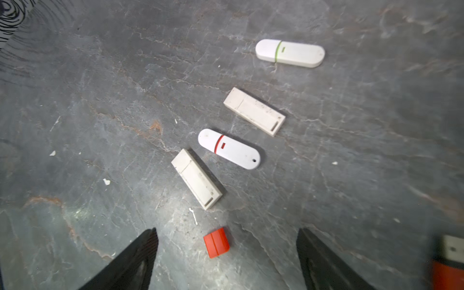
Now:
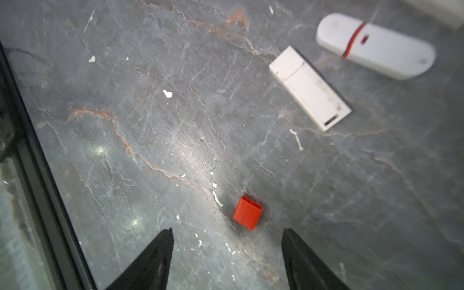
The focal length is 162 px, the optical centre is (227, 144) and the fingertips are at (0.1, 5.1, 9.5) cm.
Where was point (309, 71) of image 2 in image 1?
[194, 166]
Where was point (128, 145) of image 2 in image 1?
[71, 228]
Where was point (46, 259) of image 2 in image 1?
out of view
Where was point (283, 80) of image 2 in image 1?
[179, 173]
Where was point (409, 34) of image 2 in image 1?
[249, 141]
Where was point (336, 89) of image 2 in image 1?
[215, 176]
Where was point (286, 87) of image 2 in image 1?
[182, 177]
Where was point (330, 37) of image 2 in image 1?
[205, 143]
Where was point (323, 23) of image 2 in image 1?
[200, 134]
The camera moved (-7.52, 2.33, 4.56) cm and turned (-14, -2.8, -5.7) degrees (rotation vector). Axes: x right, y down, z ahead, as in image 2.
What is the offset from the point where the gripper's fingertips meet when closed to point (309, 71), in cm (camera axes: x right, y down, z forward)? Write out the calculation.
Same point in image 1: (194, 166)
Lens distortion: small
Corrected for the turn = (194, 166) rotated by (14, 2.8, 5.7) degrees = (202, 123)
Parallax in x = 202 − 309 = -107 px
Pixels from centre = 202 − 227 = -25 px
Depth = (focal length × move right − pixels from centre × move ahead) ÷ parallax = (162 × (-7.52) − (-25) × 4.56) ÷ (-107) = (-1218.24 − (-114)) ÷ (-107) = -1104.24 ÷ (-107) = 10.3 cm
Right of the camera ≈ 5.2 cm
Down from the camera ≈ -4.4 cm
Offset = (right, down, depth) − fingertips = (5.2, -4.4, 10.3) − (0.1, 5.1, 9.5) = (5.1, -9.5, 0.8) cm
Between the fingers? no
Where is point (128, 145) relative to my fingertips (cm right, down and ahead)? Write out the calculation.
Same point in image 1: (71, 228)
Lens distortion: small
Corrected for the turn = (71, 228) rotated by (14, 2.8, 5.7) degrees = (92, 167)
Parallax in x = 92 − 128 = -36 px
Pixels from centre = 92 − 227 = -135 px
Depth = (focal length × move right − pixels from centre × move ahead) ÷ parallax = (162 × (-7.52) − (-135) × 4.56) ÷ (-36) = (-1218.24 − (-615.6)) ÷ (-36) = -602.64 ÷ (-36) = 16.7 cm
Right of the camera = (x − centre x) × depth ÷ focal length = (128 − 227) × 16.7 ÷ 162 = -10.2 cm
Down from the camera = (y − centre y) × depth ÷ focal length = (145 − 144) × 16.7 ÷ 162 = 0.1 cm
Offset = (right, down, depth) − fingertips = (-10.2, 0.1, 16.7) − (0.1, 5.1, 9.5) = (-10.3, -5.0, 7.2) cm
Between the fingers? no
